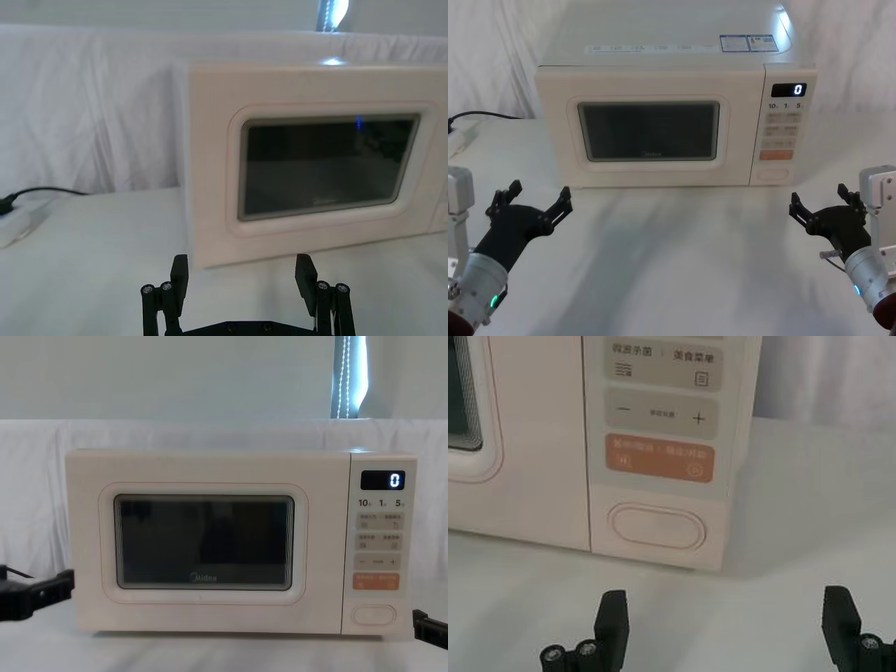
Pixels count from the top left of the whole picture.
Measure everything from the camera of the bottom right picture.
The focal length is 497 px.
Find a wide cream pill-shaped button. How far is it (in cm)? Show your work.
Position in the image: (659, 525)
Edges: (609, 520), (705, 534)
Span in pixels = √((705 - 609)² + (534 - 520)²) = 97 px
True span ≈ 5.6 cm
Distance from the camera = focal length · true span / span in pixels = 497 · 5.6 / 97 = 28.7 cm
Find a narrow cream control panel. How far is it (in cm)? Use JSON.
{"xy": [668, 349], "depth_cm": 23.2}
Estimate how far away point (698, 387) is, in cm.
23.9
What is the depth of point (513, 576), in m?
0.30
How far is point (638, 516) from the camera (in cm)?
28.1
